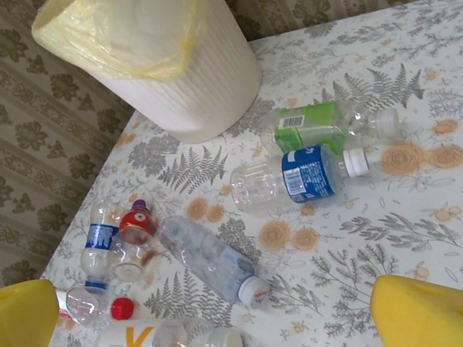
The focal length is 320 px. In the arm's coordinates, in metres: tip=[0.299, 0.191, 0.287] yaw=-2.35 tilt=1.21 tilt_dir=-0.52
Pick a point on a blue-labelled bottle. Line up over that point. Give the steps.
Blue-labelled bottle: pixel (299, 176)
Going straight down, the gripper lands: below the picture
Error right in the picture ≈ -0.021 m
Error up in the picture ≈ 0.190 m
Picture right, in the arm's axes = (cos(yaw), sin(yaw)) = (cos(-2.35), sin(-2.35)) = (-0.703, -0.711)
Picture up, in the arm's axes = (-sin(yaw), cos(yaw)) = (0.711, -0.703)
Move = error right × picture right + error up × picture up = -0.021 × (-0.703, -0.711) + 0.190 × (0.711, -0.703) = (0.150, -0.119) m
New position = tip + move = (0.299, 0.191) + (0.150, -0.119) = (0.449, 0.072) m
Length of the move = √(0.150² + (-0.119)²) = 0.191 m
Already lined up (within 0.02 m)? 0.191 ≥ 0.02, so no
